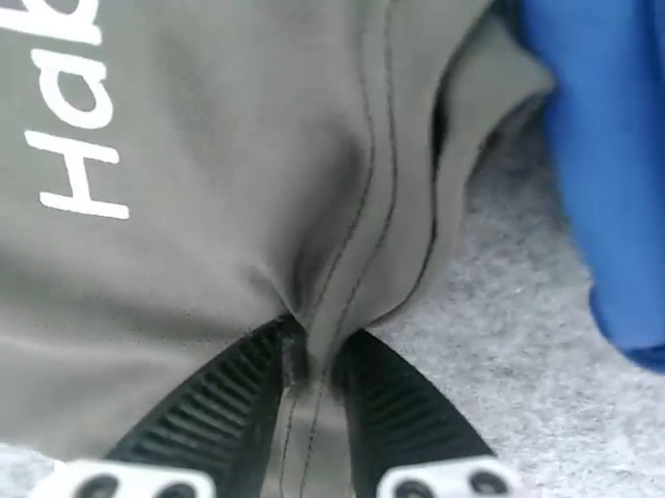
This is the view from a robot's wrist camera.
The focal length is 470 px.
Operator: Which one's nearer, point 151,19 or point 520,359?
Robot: point 151,19
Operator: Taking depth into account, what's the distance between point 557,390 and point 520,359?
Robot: approx. 1.5 centimetres
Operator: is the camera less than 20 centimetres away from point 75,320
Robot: yes
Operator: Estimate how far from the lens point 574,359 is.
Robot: approx. 11.3 centimetres
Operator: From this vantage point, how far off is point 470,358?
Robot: approx. 11.6 centimetres
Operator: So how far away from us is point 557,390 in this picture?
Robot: approx. 11.9 centimetres
